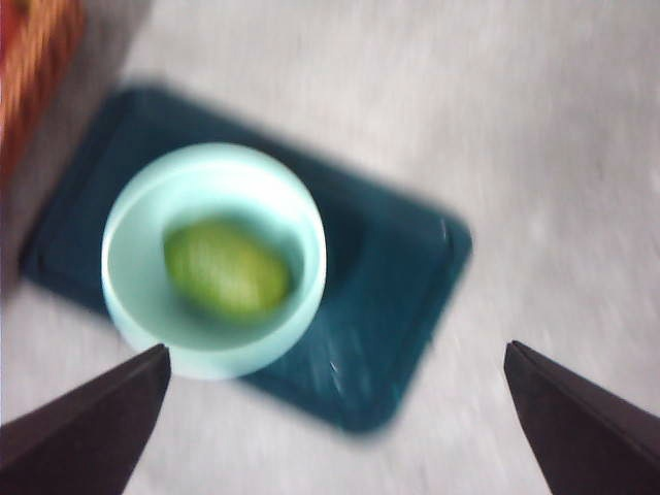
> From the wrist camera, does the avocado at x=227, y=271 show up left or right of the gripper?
Left, that's it.
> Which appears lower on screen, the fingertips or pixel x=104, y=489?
Pixel x=104, y=489 is lower in the shot.
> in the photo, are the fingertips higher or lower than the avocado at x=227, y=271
In the photo, the fingertips appear lower than the avocado at x=227, y=271.
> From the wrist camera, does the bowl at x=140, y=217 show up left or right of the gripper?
Left, that's it.
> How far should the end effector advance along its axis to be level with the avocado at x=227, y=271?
Estimated 0.128m.
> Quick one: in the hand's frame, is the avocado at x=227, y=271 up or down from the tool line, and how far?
Go 0.033m down.
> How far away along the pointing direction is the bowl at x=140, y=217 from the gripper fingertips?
0.136m.
